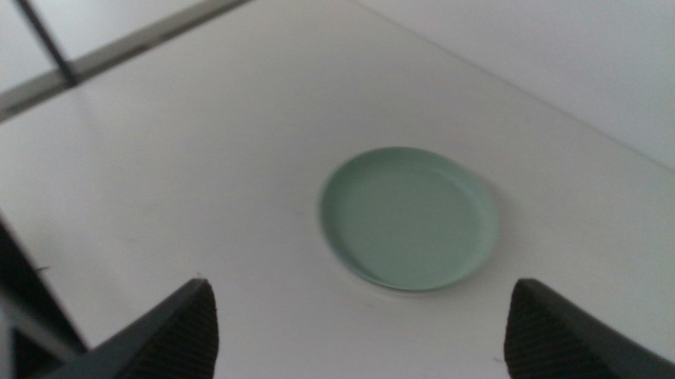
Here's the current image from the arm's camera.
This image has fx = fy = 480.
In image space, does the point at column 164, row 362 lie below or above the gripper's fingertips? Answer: below
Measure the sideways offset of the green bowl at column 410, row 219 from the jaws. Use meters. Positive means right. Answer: +0.070
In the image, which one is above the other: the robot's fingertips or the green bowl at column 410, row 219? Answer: the green bowl at column 410, row 219
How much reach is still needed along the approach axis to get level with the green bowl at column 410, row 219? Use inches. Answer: 14.6
